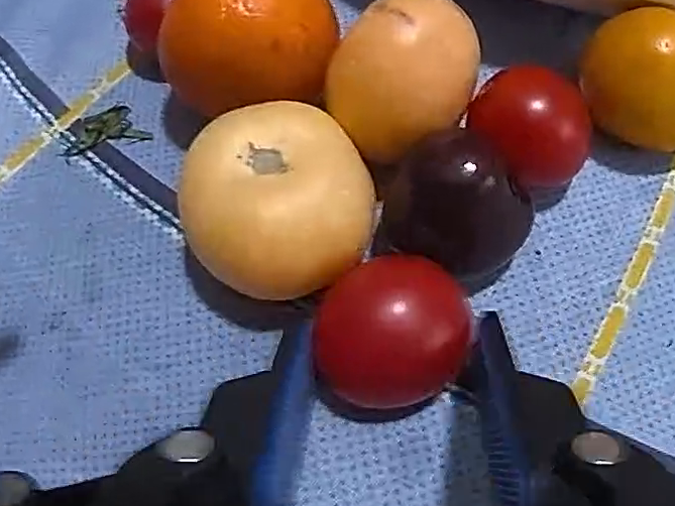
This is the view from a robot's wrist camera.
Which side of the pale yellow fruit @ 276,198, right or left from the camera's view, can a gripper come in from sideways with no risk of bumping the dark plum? left
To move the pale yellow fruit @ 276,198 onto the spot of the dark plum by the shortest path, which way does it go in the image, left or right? right
